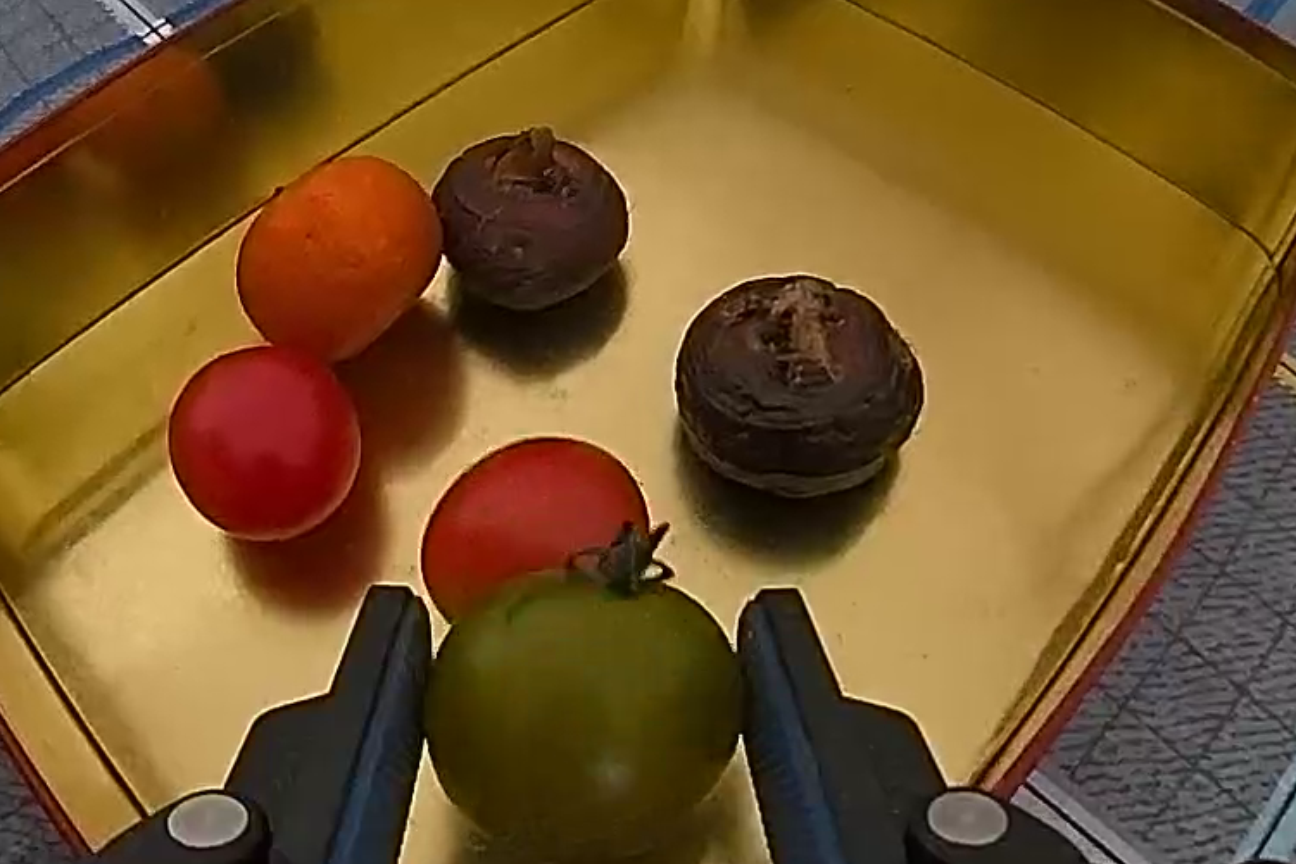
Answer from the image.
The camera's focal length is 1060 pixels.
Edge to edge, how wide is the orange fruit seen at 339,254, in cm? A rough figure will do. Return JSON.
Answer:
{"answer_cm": 4}
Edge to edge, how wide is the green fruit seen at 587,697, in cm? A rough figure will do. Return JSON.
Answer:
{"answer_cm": 3}
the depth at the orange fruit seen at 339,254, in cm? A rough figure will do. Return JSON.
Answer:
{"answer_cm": 17}
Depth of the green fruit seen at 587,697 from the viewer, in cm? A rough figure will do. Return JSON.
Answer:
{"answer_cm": 10}
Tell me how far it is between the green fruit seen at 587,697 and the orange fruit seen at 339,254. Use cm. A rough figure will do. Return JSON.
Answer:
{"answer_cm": 9}
